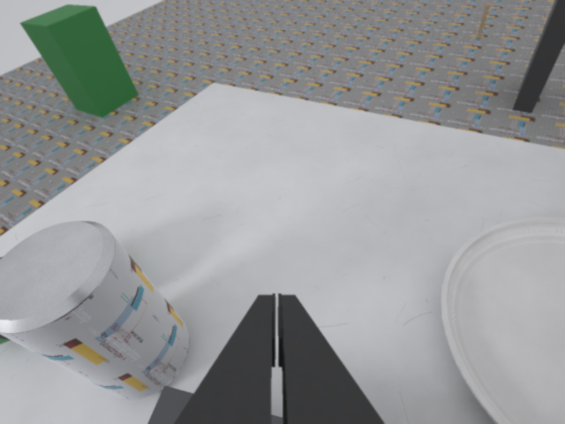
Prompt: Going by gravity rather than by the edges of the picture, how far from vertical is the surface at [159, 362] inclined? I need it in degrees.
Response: ~0°.

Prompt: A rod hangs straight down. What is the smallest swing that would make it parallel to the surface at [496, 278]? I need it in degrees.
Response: ~90°.

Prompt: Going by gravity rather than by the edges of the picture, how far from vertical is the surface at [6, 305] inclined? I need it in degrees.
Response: ~90°.

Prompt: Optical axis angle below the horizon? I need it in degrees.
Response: ~47°.

